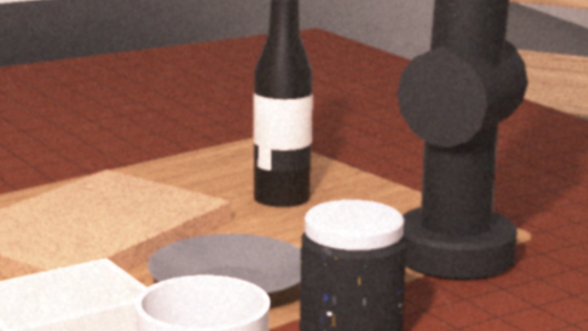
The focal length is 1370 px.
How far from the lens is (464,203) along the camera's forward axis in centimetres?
124.0

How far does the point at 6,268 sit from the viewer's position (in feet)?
4.02

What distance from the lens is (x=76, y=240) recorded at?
1260mm

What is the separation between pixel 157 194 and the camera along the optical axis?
4.536ft

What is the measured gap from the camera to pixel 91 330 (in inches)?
40.73

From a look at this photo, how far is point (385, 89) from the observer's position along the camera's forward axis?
1.88 m

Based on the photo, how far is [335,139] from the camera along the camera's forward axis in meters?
1.66

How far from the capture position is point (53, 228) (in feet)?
4.22

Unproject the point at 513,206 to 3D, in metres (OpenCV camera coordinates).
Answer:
(0.231, 0.043, 1.438)

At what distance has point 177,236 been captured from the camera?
1.30m

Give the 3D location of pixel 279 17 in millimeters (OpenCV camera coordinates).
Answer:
(-14, -148, 1371)
